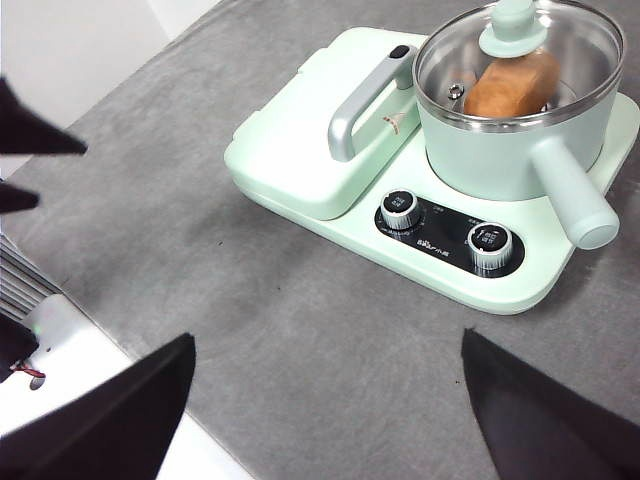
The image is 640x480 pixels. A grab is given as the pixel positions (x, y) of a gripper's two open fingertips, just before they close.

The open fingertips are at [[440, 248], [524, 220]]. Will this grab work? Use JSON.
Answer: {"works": false, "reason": "blocked"}

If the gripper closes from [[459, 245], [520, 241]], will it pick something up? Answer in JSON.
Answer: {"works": true}

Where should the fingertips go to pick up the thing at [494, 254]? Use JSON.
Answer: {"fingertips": [[459, 248], [520, 242]]}

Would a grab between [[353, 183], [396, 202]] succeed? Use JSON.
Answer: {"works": false, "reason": "finger_hits_object"}

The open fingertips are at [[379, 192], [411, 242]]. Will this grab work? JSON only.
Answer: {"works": true}

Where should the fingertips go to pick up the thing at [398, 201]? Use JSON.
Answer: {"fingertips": [[379, 202], [426, 224]]}

